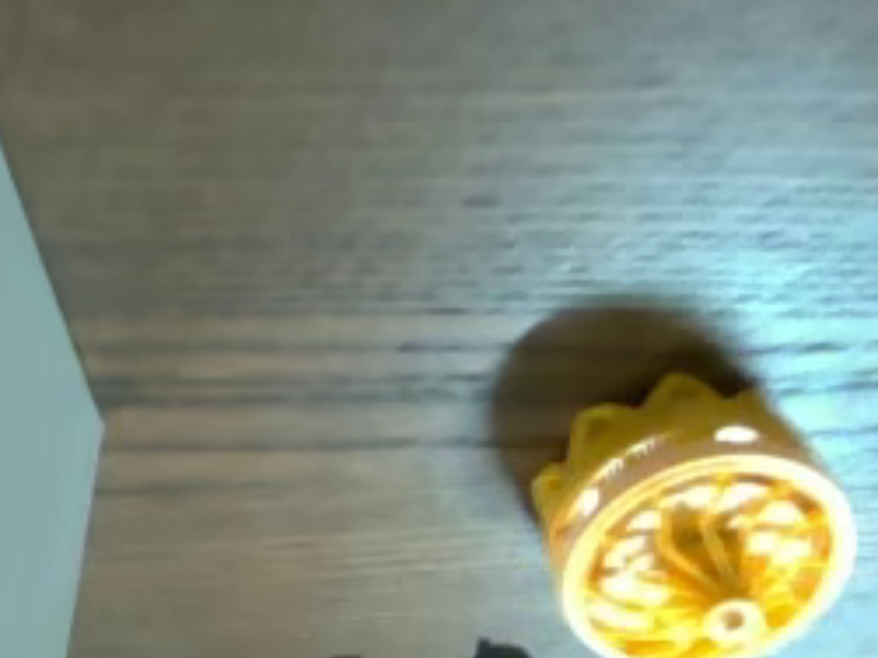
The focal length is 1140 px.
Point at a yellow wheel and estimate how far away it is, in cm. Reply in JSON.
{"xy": [694, 509], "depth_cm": 18.5}
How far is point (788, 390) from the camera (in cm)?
20.6
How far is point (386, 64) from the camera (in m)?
0.17
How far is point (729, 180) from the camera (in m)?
0.18
